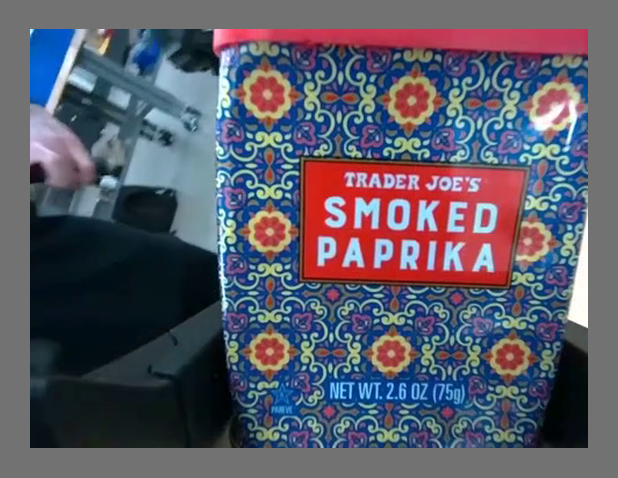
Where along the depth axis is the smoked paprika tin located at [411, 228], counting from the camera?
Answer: It's 6.1 cm away.
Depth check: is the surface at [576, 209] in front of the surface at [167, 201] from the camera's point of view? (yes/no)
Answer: Yes
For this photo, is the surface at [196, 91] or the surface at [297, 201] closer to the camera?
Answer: The nearer one is the surface at [297, 201].
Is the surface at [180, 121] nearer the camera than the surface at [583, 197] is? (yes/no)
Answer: No
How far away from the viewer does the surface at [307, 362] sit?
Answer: It's 6.8 cm away.
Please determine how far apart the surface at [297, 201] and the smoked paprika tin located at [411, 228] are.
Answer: Approximately 1.9 cm.
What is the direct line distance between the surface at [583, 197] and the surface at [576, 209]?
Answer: Somewhere around 0.2 cm.
